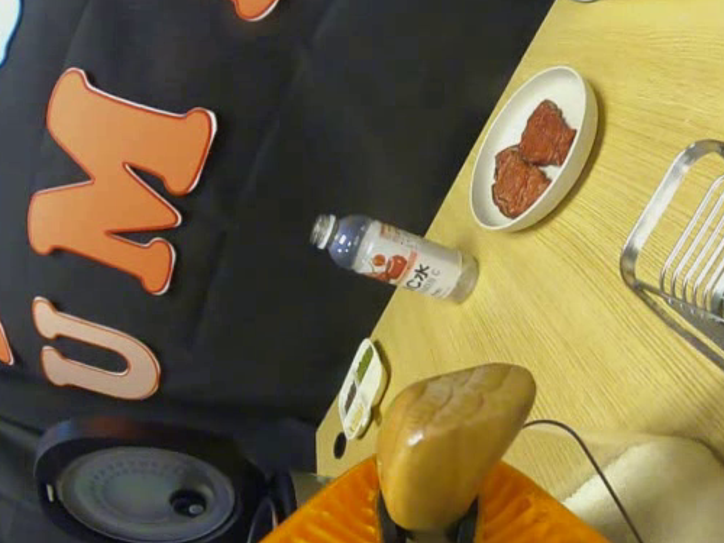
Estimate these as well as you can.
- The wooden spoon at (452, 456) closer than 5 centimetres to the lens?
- Nope.
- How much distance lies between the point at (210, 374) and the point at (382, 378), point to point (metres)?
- 0.403 metres.
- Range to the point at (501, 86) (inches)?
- 24.2 inches.
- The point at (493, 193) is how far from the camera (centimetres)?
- 49.9 centimetres.
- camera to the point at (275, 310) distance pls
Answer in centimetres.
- 82.0 centimetres.
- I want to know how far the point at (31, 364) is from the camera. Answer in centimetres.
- 80.5 centimetres.
